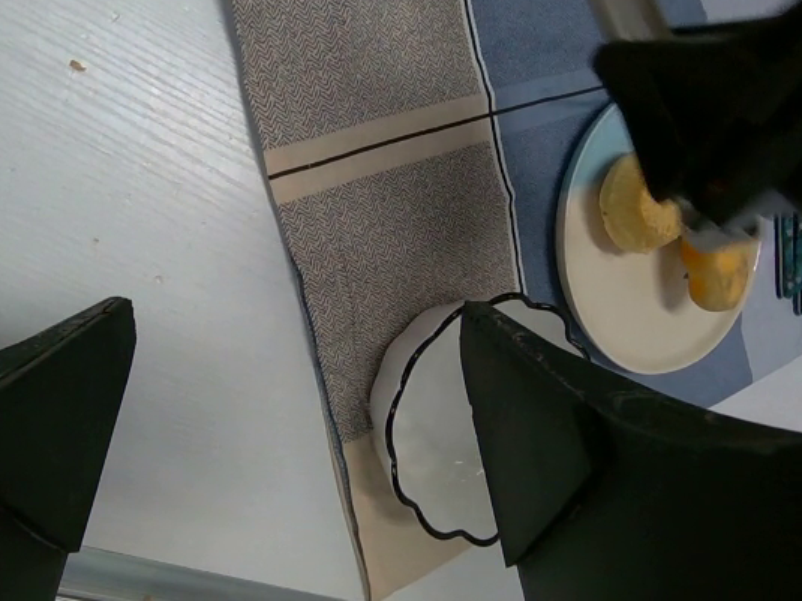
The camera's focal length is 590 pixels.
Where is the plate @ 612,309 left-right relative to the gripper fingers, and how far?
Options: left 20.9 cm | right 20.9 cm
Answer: right 20.9 cm
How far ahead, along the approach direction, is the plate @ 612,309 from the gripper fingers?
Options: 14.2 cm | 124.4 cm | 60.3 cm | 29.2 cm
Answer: 14.2 cm
